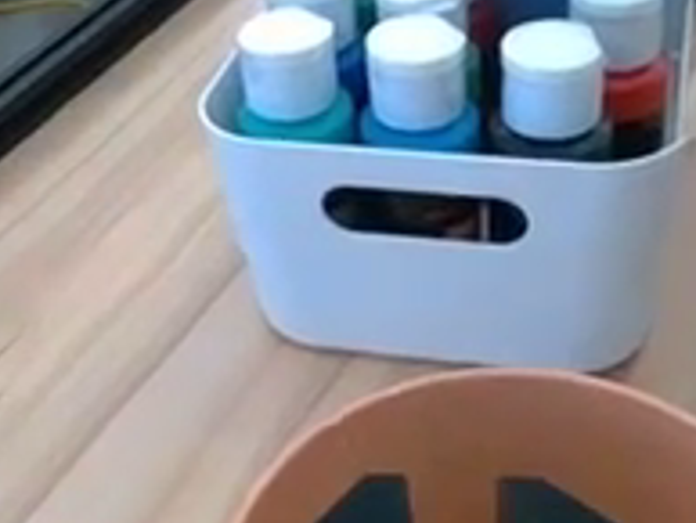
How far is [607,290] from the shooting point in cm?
33.0

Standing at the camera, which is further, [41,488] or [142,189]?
[142,189]

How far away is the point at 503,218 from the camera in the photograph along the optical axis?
1.058 feet

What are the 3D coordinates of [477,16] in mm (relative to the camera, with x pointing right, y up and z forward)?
(40, 75, 367)

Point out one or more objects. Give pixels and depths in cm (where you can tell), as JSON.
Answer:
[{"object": "white tub", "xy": [452, 257], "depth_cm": 33.0}, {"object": "orange cup", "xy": [640, 506]}]

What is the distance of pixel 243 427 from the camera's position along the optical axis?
35.0cm

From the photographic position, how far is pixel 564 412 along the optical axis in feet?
0.557

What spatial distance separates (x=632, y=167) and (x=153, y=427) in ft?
0.526

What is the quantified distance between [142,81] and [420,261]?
238 mm

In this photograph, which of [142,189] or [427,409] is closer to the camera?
[427,409]

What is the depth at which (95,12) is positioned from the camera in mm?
546

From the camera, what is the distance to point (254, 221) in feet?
1.121

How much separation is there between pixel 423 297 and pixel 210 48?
0.808 feet

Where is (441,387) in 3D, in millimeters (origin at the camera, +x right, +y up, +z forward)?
(14, -19, 171)

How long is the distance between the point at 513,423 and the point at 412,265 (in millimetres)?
164

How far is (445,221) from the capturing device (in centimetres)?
32.7

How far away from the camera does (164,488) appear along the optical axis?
333 mm
